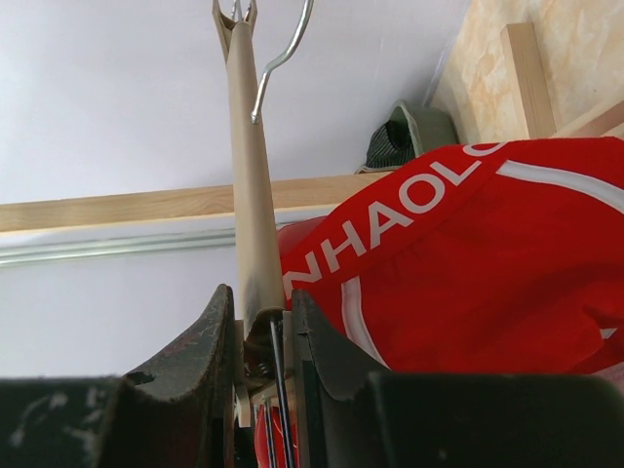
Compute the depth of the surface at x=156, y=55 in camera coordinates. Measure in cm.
50.5 centimetres
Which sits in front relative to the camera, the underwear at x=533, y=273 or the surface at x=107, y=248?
the underwear at x=533, y=273
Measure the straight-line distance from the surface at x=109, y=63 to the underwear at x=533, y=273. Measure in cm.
52.4 centimetres
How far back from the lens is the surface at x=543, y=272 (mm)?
192 millimetres
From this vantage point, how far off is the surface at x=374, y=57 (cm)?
55.1 centimetres
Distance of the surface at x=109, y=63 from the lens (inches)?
20.0 inches
